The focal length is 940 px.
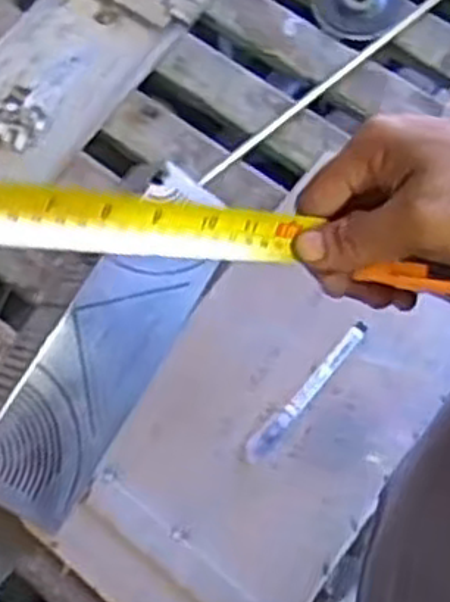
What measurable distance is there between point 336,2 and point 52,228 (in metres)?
0.564

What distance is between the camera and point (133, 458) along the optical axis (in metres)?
0.727

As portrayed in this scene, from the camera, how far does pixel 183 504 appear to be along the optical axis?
28.38 inches

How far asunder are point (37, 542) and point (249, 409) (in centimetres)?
17.8

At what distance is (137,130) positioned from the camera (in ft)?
2.690

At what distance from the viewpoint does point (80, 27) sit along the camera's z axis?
858 mm

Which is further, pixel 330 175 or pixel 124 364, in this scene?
pixel 124 364

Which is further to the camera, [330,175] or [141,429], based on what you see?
[141,429]

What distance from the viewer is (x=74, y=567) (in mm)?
708

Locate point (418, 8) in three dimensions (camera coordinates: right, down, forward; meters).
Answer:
(0.178, -0.269, 0.828)

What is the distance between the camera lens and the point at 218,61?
835 millimetres

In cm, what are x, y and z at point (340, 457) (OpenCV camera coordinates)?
(8.7, 11.5, 72.4)

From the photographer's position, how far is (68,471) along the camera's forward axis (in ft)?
2.361

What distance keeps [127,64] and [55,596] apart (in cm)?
44.0

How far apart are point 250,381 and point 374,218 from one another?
33.2 cm

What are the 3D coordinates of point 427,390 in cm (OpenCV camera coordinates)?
(15.3, 6.6, 71.6)

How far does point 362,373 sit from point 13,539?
28.3cm

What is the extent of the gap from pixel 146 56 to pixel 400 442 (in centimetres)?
40.4

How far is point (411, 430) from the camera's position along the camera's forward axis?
0.717 m

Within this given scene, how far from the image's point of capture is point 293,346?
2.408ft
